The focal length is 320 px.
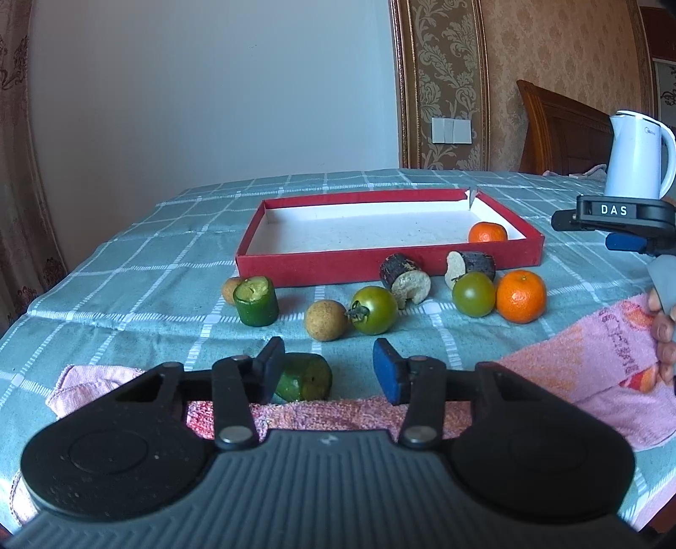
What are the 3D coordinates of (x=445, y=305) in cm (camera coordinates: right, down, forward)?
(9.6, 3.1, 24.7)

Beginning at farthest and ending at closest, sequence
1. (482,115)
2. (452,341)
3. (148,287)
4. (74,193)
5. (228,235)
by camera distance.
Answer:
(482,115) > (74,193) > (228,235) > (148,287) > (452,341)

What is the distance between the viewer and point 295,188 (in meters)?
0.632

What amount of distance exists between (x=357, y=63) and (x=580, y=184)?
784mm

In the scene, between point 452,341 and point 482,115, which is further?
point 482,115

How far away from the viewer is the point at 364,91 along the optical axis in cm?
88.7

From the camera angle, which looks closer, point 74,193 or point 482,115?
point 74,193

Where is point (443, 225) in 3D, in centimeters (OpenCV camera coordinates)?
(15.5, -5.8, 40.5)

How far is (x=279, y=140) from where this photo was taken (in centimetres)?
91.3

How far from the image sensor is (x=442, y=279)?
0.932 ft

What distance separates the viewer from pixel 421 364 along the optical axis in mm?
96

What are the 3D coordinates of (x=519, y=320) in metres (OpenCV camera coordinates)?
(0.145, 0.040, 0.206)

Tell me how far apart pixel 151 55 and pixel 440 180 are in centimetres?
92.0

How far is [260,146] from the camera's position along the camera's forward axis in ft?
2.978

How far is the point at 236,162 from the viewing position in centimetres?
91.2

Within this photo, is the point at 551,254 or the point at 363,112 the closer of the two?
the point at 551,254

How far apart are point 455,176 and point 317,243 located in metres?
0.506

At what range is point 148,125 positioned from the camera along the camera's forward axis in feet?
2.576

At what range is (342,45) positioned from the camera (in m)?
0.811

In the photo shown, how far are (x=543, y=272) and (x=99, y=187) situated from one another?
114.0cm

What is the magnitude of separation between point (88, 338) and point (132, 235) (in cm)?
29.9

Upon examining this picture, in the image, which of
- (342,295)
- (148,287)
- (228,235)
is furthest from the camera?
(228,235)
